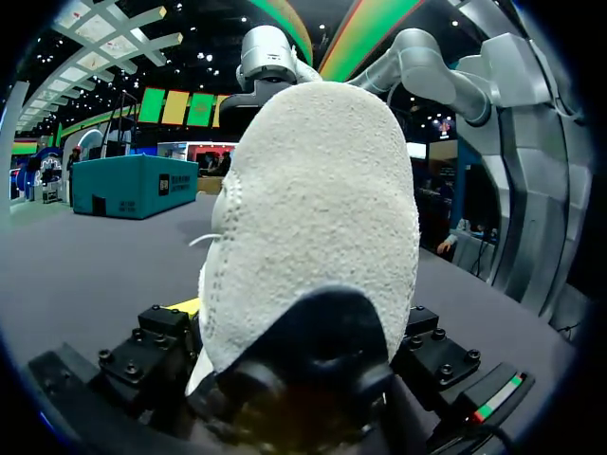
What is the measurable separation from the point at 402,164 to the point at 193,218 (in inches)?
17.54

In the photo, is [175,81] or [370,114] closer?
[370,114]

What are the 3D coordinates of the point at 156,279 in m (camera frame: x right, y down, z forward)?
(-0.135, 0.050, 0.155)

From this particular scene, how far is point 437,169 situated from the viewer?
11.402 feet

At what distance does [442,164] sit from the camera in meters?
3.346

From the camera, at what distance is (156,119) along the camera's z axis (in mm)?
3808

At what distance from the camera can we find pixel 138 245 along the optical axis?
0.217m

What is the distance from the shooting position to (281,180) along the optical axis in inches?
2.15

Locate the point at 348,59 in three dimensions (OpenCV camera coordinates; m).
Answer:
(1.157, -3.757, 3.207)

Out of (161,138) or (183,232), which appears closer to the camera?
(183,232)

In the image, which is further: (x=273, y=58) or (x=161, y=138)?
(x=161, y=138)

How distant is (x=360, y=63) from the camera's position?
3281 millimetres

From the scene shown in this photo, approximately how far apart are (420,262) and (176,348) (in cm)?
34.2

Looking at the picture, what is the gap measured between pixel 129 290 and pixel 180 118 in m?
5.611

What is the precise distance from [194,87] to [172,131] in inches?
52.90

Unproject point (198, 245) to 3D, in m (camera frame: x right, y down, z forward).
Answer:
(-0.138, 0.027, 0.258)

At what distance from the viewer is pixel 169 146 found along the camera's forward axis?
13.409 ft

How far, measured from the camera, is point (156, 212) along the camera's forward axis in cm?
40.4

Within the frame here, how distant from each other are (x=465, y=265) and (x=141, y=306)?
1.259m

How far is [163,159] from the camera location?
39.8 centimetres

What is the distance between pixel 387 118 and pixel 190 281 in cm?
19.5

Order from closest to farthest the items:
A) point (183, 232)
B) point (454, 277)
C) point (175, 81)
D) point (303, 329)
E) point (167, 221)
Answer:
point (303, 329)
point (454, 277)
point (183, 232)
point (167, 221)
point (175, 81)

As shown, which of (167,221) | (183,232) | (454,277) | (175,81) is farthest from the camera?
(175,81)
